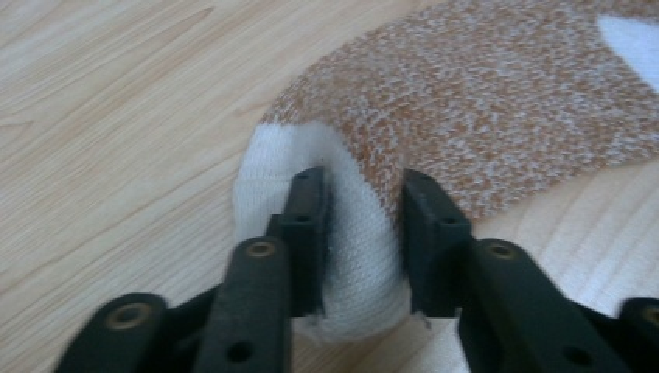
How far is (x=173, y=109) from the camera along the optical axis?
13.9 centimetres

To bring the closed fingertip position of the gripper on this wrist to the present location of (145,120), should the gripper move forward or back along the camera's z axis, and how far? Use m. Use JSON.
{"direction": "forward", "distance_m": 0.024}

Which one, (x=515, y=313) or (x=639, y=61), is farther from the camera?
(x=639, y=61)

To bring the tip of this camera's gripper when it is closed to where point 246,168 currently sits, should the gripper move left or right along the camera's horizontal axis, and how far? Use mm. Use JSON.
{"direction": "left", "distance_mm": 35}

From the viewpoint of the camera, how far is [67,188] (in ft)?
0.420

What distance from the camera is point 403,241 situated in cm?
8.7

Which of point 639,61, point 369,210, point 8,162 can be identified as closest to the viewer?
point 369,210

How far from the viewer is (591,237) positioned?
11.2 centimetres

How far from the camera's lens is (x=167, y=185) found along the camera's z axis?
126 millimetres

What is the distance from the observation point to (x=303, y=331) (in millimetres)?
93

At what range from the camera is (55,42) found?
0.156 metres

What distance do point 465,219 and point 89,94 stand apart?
0.158 metres

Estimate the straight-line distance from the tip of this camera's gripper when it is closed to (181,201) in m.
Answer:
0.065

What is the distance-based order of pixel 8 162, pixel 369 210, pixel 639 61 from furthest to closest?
pixel 8 162, pixel 639 61, pixel 369 210

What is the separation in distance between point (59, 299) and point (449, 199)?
129 millimetres

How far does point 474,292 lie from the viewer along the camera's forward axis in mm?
64

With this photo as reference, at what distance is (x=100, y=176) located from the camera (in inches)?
5.09

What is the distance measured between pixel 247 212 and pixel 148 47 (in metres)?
0.108

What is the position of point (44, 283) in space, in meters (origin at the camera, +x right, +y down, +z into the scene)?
(-0.098, 0.033, 0.115)

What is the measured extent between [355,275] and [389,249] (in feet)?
0.036

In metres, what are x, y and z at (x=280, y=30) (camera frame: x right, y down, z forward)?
(-0.022, -0.071, 0.152)

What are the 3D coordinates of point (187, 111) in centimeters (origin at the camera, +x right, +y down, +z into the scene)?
(-5.9, -3.1, 13.9)

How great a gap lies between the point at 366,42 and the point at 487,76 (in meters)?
0.043

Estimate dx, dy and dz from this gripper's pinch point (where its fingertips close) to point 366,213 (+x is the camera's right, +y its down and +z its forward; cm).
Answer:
(0.0, -0.1, -2.7)

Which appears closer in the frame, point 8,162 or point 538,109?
point 538,109

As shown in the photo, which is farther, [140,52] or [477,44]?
[140,52]

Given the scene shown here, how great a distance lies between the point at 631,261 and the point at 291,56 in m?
0.145
